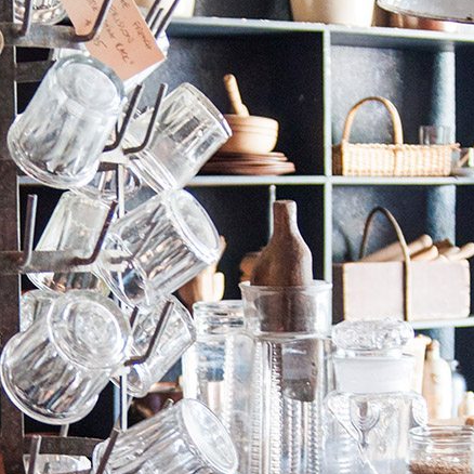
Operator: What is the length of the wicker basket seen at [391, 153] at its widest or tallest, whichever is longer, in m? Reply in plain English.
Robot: It measures roughly 0.26m.
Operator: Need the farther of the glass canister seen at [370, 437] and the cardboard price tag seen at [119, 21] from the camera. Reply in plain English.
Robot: The glass canister, I'd say.
